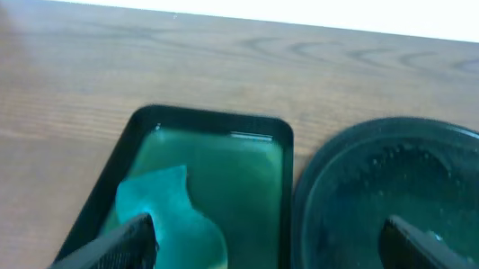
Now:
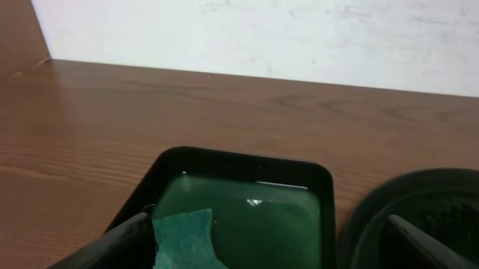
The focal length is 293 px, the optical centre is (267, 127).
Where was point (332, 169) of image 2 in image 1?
[296, 119]
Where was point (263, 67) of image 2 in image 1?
[232, 5]
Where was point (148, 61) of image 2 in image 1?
out of view
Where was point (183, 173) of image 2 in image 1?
[158, 126]
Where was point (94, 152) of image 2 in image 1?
[66, 107]
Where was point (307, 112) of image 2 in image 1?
[276, 58]
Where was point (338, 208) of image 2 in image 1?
[298, 156]
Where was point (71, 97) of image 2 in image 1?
[28, 44]
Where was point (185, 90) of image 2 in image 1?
[151, 33]
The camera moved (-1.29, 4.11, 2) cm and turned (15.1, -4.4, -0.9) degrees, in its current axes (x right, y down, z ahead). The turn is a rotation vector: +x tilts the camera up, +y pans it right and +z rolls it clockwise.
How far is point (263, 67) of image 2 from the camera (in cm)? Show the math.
Match in image 1: (232, 5)
Lens distortion: small
Corrected for the turn = (232, 5) rotated by (-15.1, 4.4, 0.9) degrees = (258, 89)
Shift in y = 89 − 67 = 22 px
Pixels from centre = 89 − 127 = -38 px
Depth = (focal length × move down − pixels from centre × move ahead) / shift = (293 × 4.11 − (-38) × 2) / 22 = (1204.23 − (-76)) / 22 = 1280.23 / 22 = 58.2 cm
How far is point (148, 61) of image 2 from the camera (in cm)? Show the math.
Match in image 1: out of view, so can't triangulate
Depth by eye ≈ 61.2 cm
